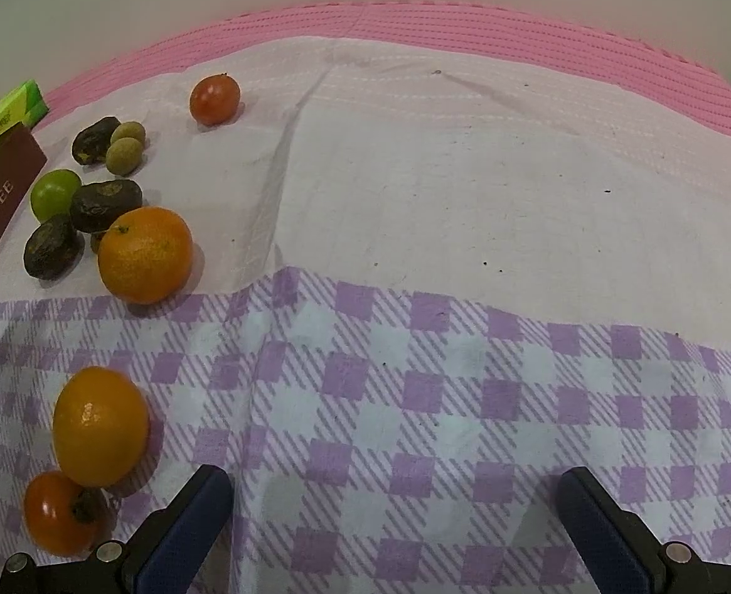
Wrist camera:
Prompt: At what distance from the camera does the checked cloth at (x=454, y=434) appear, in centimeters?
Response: 11.1 centimeters

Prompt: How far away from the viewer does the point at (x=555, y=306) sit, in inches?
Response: 5.3 inches

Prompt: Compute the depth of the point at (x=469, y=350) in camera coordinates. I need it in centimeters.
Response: 12.3 centimeters

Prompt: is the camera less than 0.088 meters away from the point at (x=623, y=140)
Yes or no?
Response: no

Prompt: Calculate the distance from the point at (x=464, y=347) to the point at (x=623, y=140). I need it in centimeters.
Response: 19.5 centimeters

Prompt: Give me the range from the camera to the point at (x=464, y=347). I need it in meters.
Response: 0.124 meters

